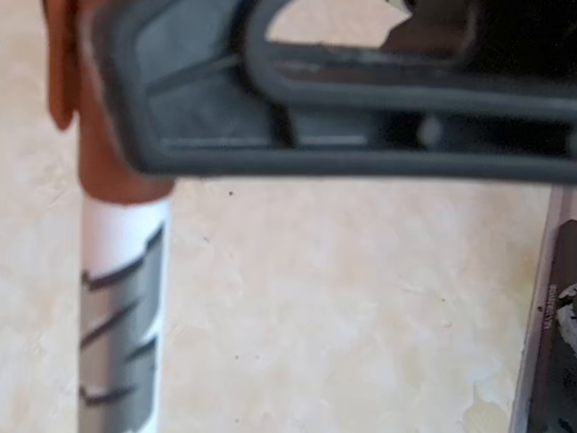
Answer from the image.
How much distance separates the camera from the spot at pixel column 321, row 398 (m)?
Roughly 0.396 m from the viewpoint.

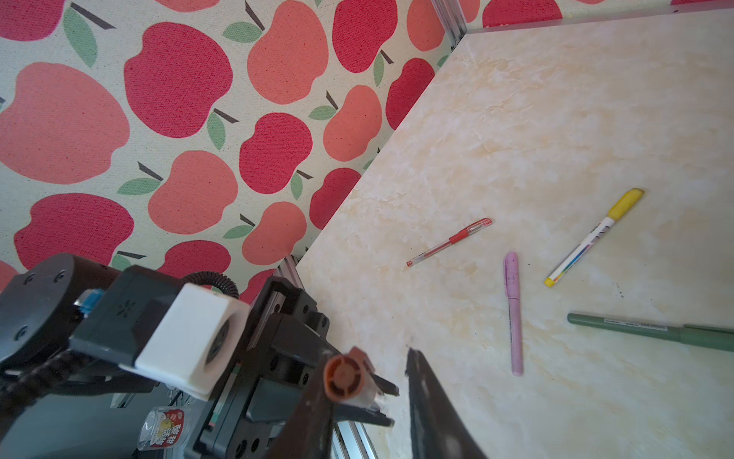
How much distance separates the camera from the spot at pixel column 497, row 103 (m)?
Roughly 0.486 m from the viewpoint.

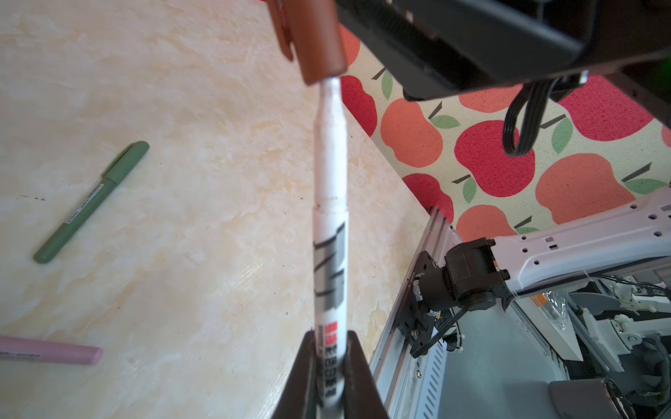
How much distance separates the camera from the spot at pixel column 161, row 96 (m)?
Roughly 0.317 m from the viewpoint.

